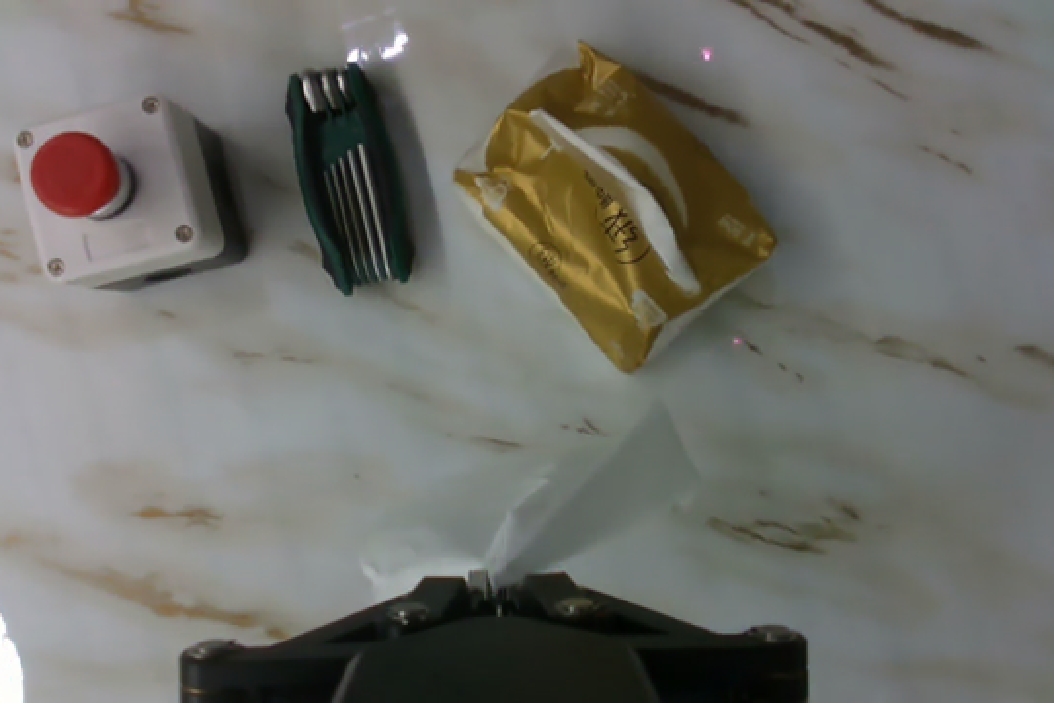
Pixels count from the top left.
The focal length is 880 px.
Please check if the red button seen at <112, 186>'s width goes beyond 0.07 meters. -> Nope
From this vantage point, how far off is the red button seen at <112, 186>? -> The red button seen at <112, 186> is at a depth of 0.358 meters.
